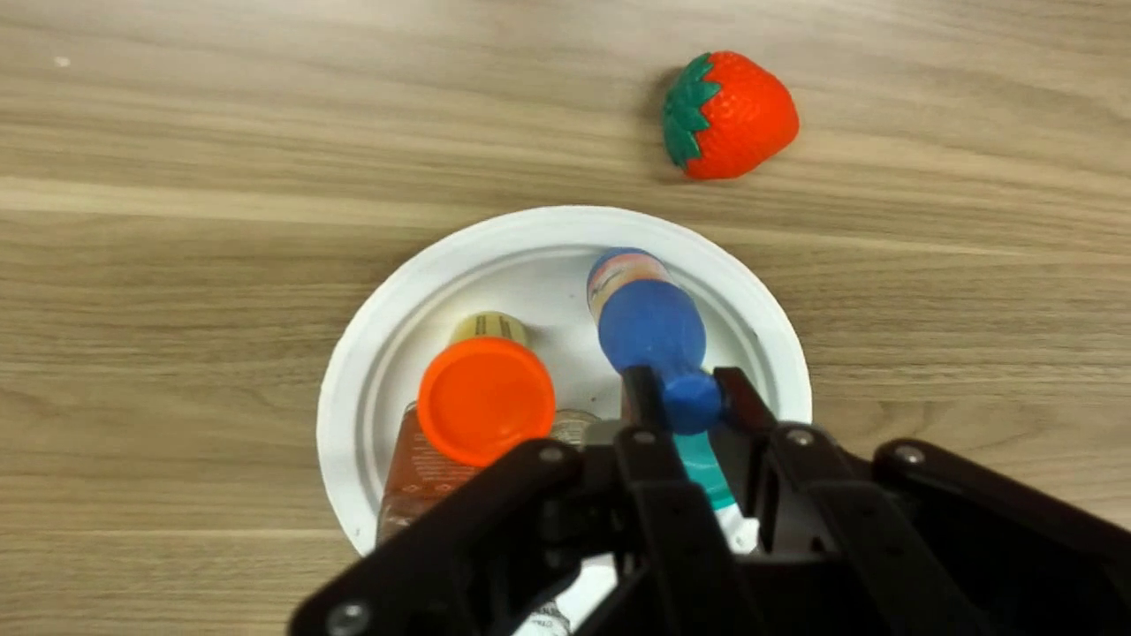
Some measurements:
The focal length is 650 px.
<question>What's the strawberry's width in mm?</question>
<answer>About 45 millimeters</answer>
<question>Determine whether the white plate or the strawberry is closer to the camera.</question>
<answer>The strawberry</answer>
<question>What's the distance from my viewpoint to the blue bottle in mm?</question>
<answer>About 188 millimeters</answer>
